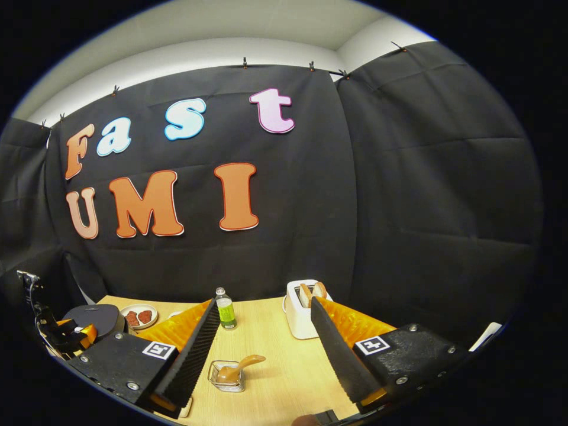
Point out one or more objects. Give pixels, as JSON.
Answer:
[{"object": "small clear holder", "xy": [227, 376]}]

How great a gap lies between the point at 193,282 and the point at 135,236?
0.364 meters

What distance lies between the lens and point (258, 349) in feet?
1.470

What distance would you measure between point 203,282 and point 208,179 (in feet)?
1.731

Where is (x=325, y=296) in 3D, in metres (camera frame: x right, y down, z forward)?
(0.128, 0.270, 0.490)

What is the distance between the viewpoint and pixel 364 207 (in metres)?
0.820

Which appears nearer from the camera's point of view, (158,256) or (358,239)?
(158,256)

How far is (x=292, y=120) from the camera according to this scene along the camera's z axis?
76.8cm

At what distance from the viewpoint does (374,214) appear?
2.522 ft

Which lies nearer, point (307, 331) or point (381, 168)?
point (307, 331)

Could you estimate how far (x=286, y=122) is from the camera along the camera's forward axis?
759mm

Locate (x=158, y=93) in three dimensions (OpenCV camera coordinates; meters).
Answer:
(-0.579, -0.678, 0.587)

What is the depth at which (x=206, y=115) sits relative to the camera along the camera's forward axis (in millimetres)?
667

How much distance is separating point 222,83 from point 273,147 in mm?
459

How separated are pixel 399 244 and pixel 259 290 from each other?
668 mm

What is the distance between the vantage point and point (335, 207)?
0.853 metres

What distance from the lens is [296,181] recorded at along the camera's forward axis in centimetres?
79.9

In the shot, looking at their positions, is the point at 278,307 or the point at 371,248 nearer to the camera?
the point at 278,307
